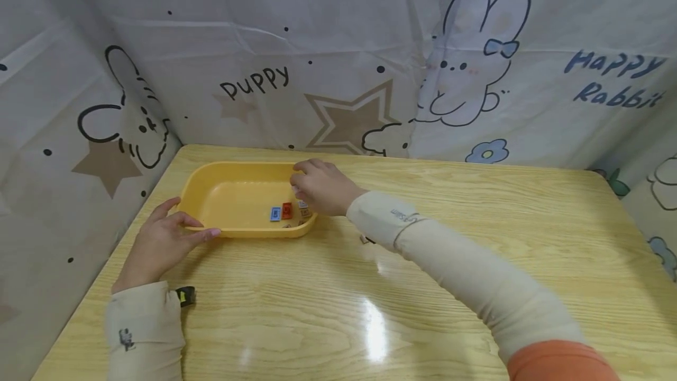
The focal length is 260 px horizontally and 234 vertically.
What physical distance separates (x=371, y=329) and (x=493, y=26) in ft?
1.806

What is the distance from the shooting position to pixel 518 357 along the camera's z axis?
0.679ft

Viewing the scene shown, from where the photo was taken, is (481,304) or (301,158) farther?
(301,158)

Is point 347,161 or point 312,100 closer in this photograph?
point 312,100

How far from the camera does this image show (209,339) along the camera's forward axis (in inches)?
15.28

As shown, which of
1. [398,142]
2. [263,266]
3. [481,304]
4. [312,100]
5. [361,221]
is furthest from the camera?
[398,142]

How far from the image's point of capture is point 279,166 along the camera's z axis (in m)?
0.560

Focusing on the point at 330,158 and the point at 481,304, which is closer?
the point at 481,304

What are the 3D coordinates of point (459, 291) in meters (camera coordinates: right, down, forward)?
(0.113, 0.110, 0.260)

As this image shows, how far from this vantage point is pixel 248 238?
18.83 inches

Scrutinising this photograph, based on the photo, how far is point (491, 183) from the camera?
597mm

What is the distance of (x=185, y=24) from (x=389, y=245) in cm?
48.2

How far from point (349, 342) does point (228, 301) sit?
8.03 inches

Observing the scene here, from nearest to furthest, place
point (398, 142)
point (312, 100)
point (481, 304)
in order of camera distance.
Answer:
1. point (481, 304)
2. point (312, 100)
3. point (398, 142)

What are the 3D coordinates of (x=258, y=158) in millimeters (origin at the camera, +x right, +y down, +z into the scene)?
(-203, -84, 622)

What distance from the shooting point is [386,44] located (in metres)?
0.417

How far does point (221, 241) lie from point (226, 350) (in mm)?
192

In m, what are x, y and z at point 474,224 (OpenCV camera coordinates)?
(0.262, 0.075, 0.531)

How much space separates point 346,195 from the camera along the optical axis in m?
0.367

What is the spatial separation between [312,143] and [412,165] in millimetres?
242

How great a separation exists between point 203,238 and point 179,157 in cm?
30.7

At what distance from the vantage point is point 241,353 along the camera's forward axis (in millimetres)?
381

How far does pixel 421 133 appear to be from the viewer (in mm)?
576
